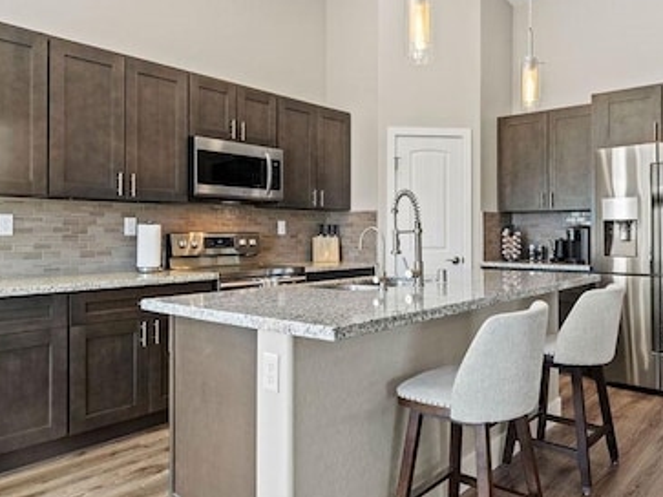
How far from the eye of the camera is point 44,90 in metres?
3.43

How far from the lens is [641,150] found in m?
4.20

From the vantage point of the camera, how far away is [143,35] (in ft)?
14.2

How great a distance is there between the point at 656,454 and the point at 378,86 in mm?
3577

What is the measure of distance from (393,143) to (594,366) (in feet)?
9.53

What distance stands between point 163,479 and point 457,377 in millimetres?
1756

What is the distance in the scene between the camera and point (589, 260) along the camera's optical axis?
5002 mm

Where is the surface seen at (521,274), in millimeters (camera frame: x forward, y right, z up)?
(3208, 1071, -147)

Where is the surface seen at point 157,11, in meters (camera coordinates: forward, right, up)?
(4.40, -1.25, 1.73)

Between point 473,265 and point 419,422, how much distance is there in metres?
3.44

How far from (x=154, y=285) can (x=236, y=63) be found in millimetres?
2229

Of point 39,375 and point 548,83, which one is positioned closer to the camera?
point 39,375

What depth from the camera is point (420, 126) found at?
5.17 metres

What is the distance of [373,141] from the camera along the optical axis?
5.21m

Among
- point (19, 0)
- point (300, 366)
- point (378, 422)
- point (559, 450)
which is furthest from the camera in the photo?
point (19, 0)

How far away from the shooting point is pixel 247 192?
444 centimetres

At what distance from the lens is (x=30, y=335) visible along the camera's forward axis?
3.13 metres

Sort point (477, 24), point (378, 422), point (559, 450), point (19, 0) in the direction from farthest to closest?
1. point (477, 24)
2. point (19, 0)
3. point (559, 450)
4. point (378, 422)

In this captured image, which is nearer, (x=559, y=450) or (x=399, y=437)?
(x=399, y=437)

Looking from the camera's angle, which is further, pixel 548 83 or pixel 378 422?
pixel 548 83

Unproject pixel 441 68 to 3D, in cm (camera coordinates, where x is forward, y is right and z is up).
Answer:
(518, 100, 163)

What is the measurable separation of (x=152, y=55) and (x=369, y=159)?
6.40 feet

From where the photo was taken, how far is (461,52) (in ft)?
17.0
